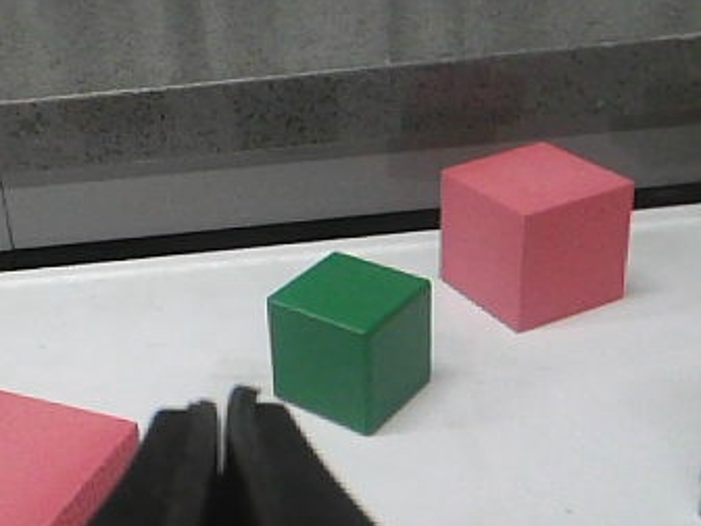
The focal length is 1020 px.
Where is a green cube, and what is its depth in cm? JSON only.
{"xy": [349, 322], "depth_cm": 39.1}
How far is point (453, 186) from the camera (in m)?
0.481
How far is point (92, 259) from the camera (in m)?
0.571
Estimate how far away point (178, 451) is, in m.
0.108
